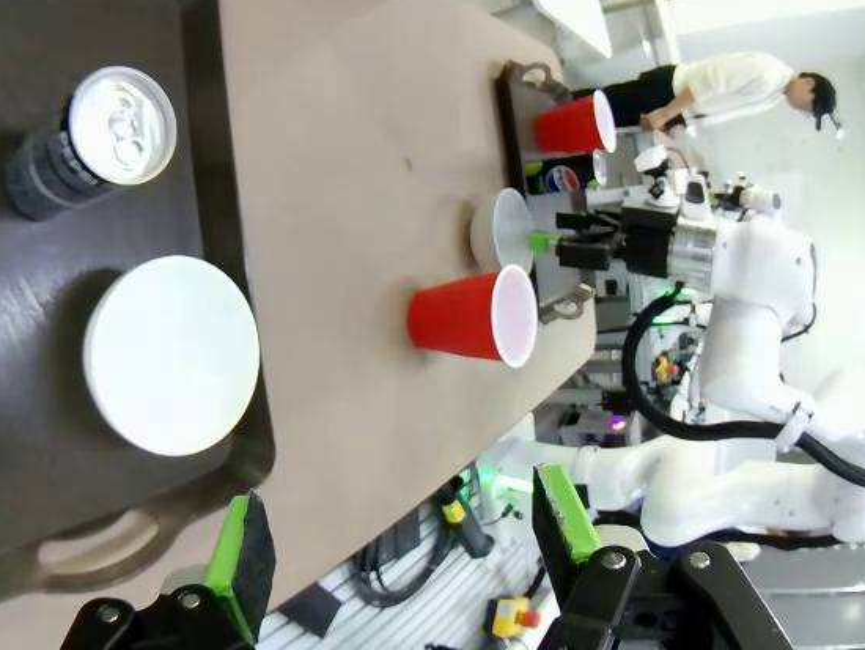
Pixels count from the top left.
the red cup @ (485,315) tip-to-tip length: 129 mm.
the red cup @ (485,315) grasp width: 79 mm.
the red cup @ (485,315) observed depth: 525 mm.
